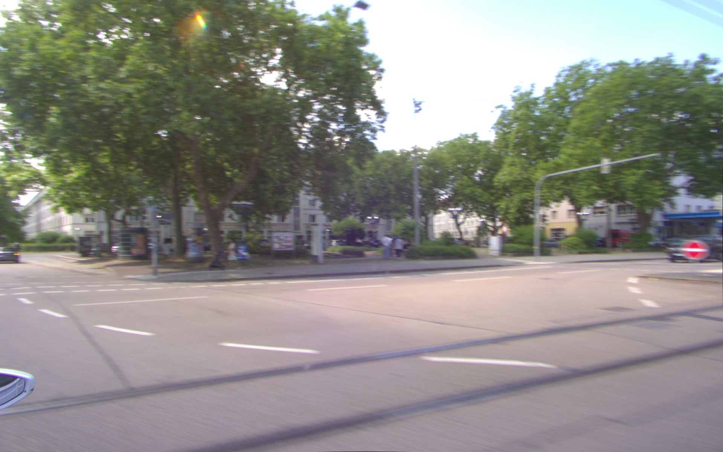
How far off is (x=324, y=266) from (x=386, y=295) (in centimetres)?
1076

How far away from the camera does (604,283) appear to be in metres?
12.4

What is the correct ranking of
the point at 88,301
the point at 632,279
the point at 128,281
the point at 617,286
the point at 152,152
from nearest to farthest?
1. the point at 88,301
2. the point at 617,286
3. the point at 632,279
4. the point at 128,281
5. the point at 152,152

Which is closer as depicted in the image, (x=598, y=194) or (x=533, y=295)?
(x=533, y=295)

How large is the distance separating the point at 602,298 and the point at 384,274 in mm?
10296

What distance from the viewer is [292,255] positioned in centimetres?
2727

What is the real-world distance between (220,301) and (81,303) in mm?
3254

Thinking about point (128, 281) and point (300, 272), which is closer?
point (128, 281)

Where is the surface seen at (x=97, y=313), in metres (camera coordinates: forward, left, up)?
(7.58, 5.42, -1.60)

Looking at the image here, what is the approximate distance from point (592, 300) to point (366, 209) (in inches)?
1764

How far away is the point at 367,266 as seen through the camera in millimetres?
20789

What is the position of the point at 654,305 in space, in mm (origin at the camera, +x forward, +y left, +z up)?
(8084, -6394, -1527)

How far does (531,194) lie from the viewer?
4750 centimetres

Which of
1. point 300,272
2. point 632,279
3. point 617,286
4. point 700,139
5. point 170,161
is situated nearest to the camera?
point 617,286

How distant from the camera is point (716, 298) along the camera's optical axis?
905 cm

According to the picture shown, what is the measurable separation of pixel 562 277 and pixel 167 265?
21.6 m

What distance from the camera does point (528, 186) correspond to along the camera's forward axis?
5488 cm

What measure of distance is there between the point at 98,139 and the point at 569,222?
238 ft

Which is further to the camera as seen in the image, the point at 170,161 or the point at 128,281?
the point at 170,161

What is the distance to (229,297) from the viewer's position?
9.97m

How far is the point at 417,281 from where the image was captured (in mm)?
14283

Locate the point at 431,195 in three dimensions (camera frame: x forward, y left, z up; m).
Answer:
(68.54, -12.84, 6.64)

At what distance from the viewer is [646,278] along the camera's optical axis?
44.5ft
